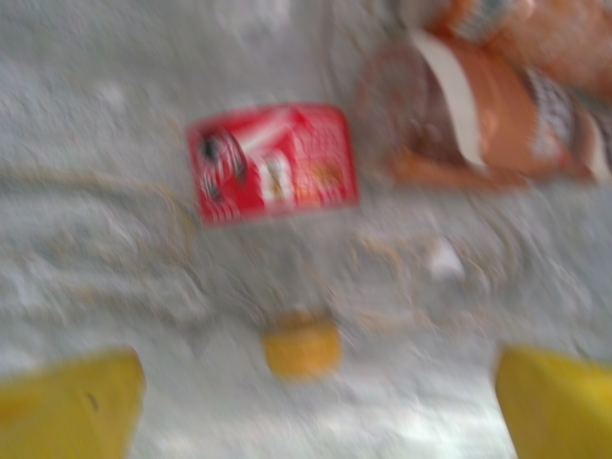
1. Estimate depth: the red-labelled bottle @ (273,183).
roughly 11.7 centimetres
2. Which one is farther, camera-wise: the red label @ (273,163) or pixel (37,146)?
pixel (37,146)
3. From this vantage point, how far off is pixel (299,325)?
roughly 13.7 centimetres
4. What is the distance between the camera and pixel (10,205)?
roughly 14.9 centimetres
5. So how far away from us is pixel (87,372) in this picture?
roughly 7.7 centimetres
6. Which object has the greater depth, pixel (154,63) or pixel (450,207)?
pixel (450,207)
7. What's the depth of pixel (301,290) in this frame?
roughly 13.1 centimetres
